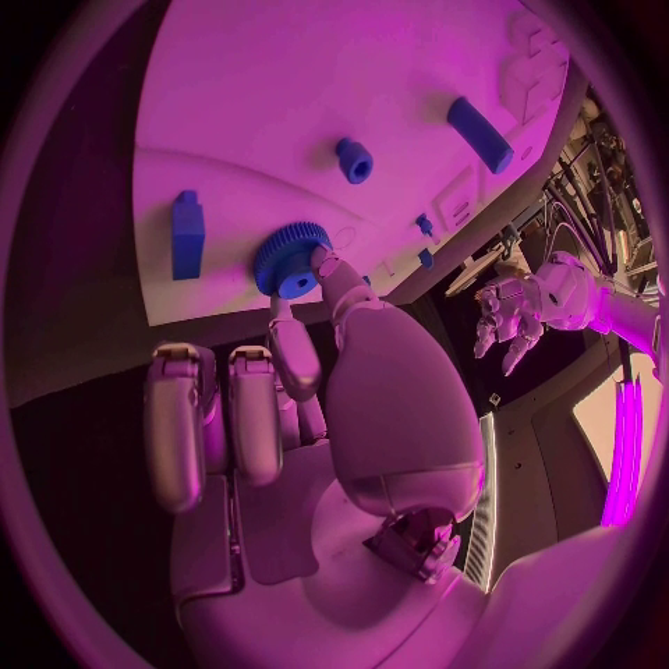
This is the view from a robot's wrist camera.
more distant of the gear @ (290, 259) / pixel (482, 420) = Pixel (482, 420).
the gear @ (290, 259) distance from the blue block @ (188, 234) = 6.6 centimeters.
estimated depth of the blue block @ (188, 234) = 5.4 centimeters.
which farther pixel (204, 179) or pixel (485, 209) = Pixel (485, 209).
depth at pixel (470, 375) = 231.1 centimeters.
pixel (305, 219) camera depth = 11.3 centimeters.
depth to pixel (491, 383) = 216.6 centimeters.
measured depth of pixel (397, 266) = 27.8 centimeters.
